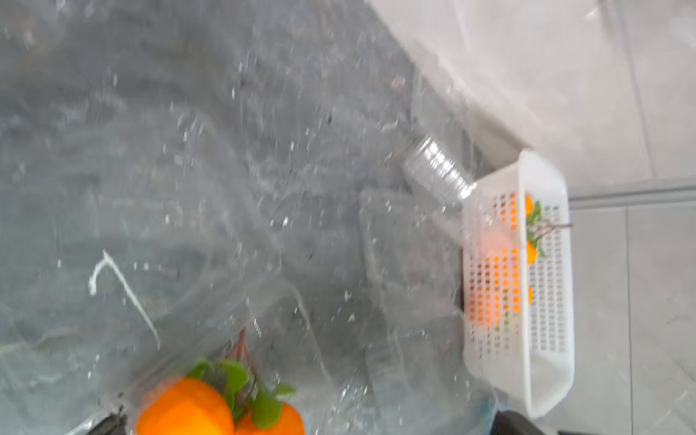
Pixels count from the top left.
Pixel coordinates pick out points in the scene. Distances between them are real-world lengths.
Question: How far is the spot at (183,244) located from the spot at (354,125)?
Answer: 24.2 cm

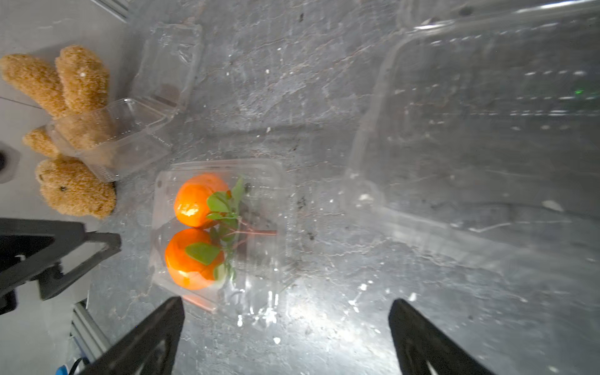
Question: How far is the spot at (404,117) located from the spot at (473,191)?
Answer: 7.2 cm

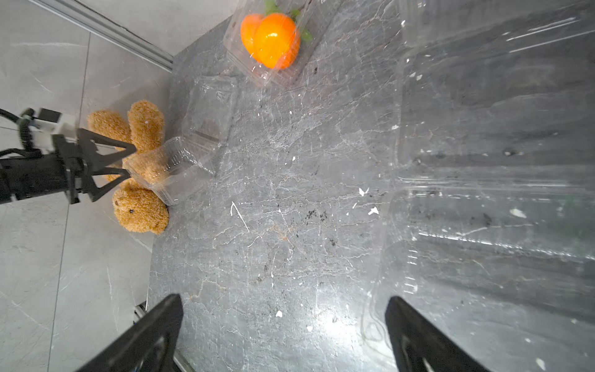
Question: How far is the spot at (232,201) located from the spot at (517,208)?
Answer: 36.4 cm

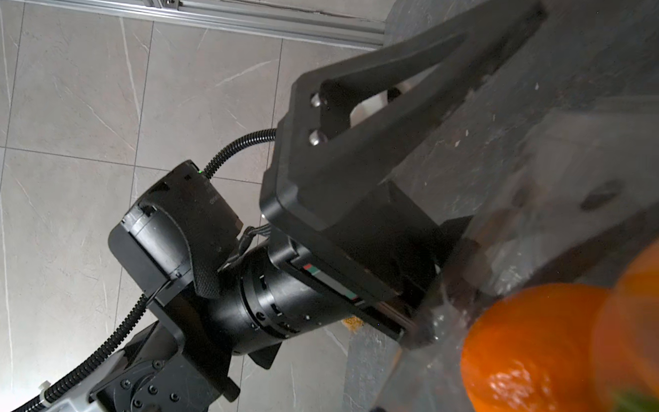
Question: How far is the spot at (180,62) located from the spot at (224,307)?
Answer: 57.0 cm

